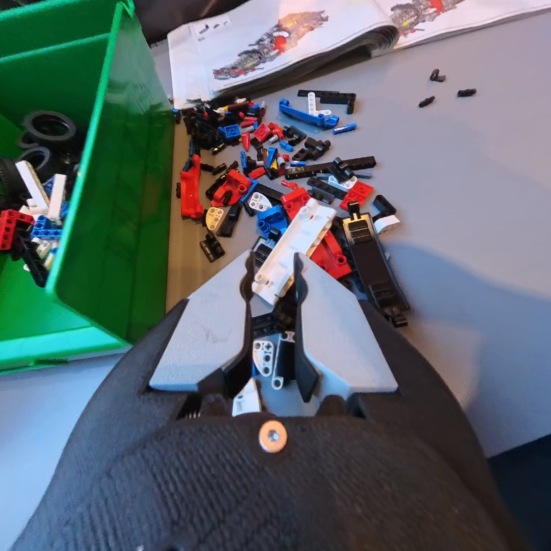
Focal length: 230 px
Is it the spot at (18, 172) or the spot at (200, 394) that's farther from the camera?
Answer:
the spot at (18, 172)
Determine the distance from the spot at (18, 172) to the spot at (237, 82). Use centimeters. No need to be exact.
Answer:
approximately 25 centimetres
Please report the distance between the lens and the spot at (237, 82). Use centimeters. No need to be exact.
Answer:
approximately 26 centimetres
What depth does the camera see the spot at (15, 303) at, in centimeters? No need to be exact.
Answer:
approximately 21 centimetres
